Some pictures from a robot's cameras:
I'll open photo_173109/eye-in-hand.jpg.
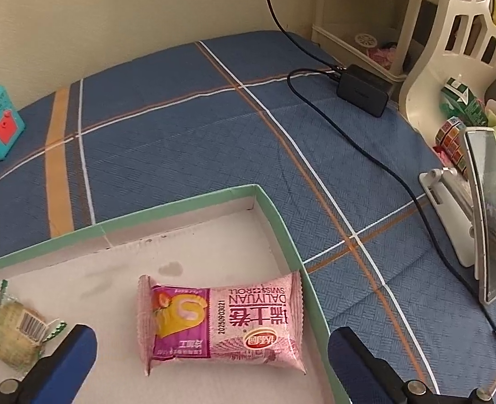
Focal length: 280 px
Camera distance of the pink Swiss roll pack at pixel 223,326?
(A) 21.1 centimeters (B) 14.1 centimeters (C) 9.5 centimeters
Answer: B
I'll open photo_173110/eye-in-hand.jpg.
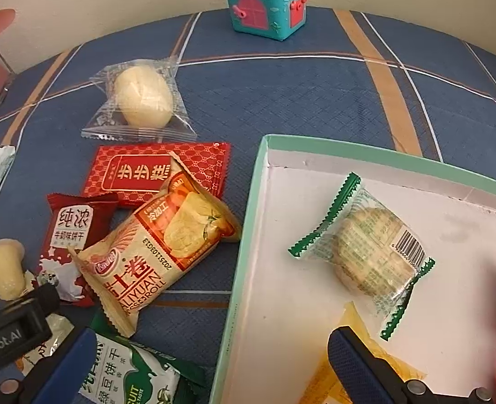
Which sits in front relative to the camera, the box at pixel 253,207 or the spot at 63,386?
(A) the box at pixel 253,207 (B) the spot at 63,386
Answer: B
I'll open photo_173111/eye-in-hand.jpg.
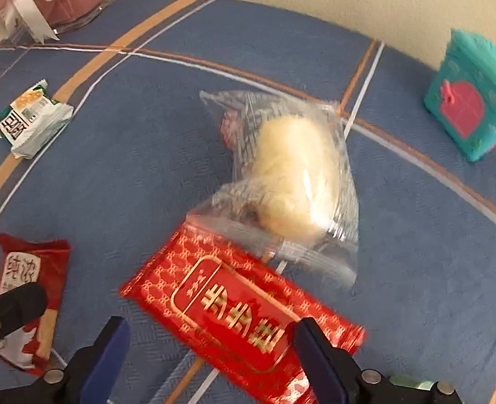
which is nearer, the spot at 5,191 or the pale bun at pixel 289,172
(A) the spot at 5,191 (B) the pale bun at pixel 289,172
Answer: B
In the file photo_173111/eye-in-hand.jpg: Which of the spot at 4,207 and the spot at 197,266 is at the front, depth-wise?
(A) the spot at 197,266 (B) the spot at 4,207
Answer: A
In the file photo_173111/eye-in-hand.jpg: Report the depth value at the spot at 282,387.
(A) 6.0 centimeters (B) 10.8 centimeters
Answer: B
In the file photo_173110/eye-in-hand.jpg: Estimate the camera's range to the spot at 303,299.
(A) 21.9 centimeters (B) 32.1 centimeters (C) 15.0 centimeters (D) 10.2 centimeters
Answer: C
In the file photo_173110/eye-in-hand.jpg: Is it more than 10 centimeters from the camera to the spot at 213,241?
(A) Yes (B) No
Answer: A
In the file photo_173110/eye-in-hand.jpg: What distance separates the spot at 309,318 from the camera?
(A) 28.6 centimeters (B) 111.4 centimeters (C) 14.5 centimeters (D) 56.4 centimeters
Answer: C
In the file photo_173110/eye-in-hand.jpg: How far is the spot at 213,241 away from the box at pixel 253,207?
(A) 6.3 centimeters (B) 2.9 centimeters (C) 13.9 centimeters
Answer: B
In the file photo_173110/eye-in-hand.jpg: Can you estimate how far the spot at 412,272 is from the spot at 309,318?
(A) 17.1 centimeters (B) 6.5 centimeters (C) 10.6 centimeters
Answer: B
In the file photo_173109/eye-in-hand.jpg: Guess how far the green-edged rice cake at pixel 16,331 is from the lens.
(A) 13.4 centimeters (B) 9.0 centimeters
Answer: A
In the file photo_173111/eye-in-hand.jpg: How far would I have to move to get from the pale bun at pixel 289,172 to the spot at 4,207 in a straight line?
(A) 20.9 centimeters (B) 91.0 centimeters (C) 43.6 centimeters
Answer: A
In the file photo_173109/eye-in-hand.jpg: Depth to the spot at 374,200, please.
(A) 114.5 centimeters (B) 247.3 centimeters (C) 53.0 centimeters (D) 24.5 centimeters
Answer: D
